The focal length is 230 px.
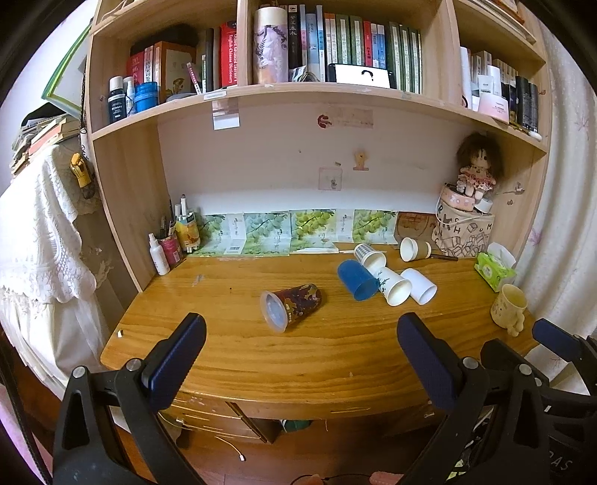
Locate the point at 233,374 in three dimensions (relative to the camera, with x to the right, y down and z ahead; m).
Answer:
(-0.121, 0.229, 0.364)

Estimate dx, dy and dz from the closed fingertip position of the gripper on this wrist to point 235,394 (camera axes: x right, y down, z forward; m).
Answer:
(-0.110, 0.216, 0.198)

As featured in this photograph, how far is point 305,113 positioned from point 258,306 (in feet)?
1.754

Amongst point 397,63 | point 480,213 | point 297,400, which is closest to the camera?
point 297,400

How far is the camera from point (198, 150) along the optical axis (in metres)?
0.624

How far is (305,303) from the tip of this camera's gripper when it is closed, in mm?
333

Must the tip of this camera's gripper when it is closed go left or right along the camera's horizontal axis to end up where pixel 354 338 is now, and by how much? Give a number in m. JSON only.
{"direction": "right", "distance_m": 0.112}

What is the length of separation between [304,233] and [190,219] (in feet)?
1.260

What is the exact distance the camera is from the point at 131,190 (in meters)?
0.493

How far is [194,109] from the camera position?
0.552 meters

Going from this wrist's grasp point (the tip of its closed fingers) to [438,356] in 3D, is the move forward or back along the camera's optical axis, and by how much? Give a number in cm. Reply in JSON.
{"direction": "back", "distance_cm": 6.2}

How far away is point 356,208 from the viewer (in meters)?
0.727

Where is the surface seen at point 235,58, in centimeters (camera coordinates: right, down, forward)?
(-14.1, -41.9, 36.2)

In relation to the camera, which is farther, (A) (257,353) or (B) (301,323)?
(B) (301,323)

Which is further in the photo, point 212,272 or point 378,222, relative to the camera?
point 378,222

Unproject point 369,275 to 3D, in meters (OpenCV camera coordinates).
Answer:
(0.164, 0.061, 0.518)

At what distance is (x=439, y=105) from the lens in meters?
0.295

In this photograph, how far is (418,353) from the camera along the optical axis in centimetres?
8.1

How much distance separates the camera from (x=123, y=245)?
0.472 metres

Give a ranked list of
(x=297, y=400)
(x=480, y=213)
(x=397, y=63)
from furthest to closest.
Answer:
1. (x=480, y=213)
2. (x=397, y=63)
3. (x=297, y=400)

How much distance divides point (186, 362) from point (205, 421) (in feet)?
2.215

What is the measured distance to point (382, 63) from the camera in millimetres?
374

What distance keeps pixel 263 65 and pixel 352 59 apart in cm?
21.8

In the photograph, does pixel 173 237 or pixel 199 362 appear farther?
pixel 173 237

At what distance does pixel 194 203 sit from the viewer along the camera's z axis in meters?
0.717

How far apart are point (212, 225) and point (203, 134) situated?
1.028ft

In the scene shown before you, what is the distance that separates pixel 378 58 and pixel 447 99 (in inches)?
7.44
